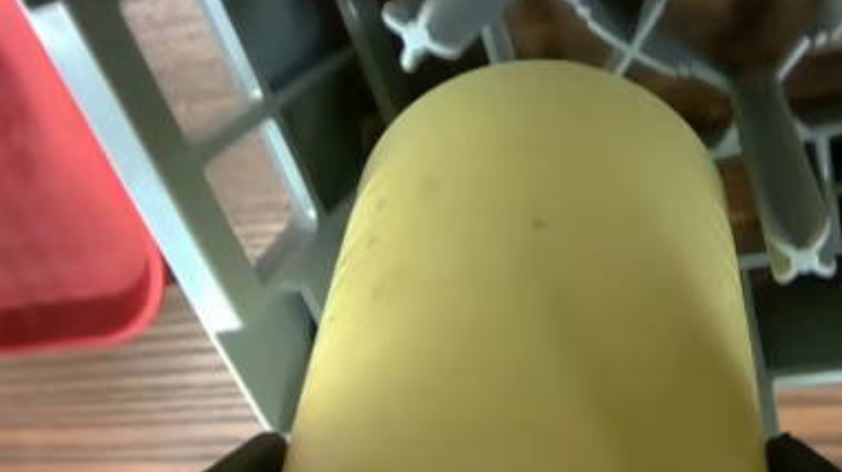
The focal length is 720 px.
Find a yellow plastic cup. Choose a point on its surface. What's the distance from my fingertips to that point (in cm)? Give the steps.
Where the fingertips would meet: at (523, 470), depth ≈ 9.5 cm
Yellow plastic cup: at (524, 464), depth ≈ 6.8 cm
Forward = object depth - fingertip depth = 6.8 - 9.5 = -2.7 cm
Right of the fingertips ≈ 0.0 cm
Down from the fingertips ≈ -1.0 cm
Straight-line distance = √(forward² + right² + down²) = √((-2.7)² + 0.0² + (-1.0)²) = 2.9 cm
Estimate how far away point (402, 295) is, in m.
0.084
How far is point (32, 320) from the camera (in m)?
0.289
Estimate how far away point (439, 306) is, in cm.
8.1
